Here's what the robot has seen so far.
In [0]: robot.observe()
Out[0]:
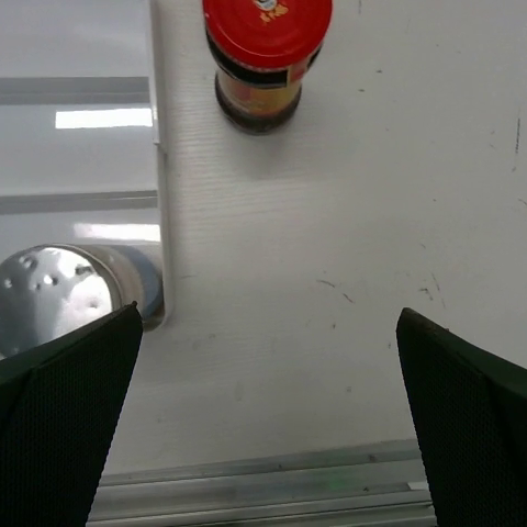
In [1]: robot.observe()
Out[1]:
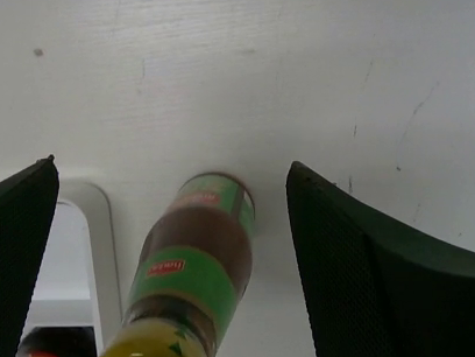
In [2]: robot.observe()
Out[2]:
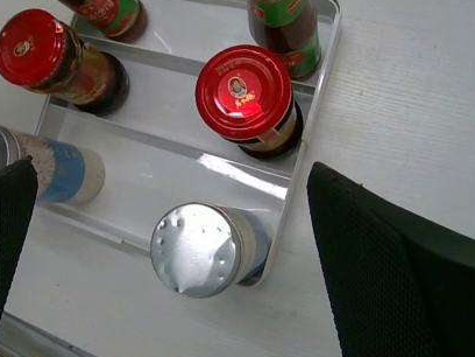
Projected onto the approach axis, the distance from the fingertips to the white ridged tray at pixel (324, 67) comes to 203mm.
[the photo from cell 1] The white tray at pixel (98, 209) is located 165mm from the end effector's fingertips.
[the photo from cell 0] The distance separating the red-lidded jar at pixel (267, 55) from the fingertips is 139mm.
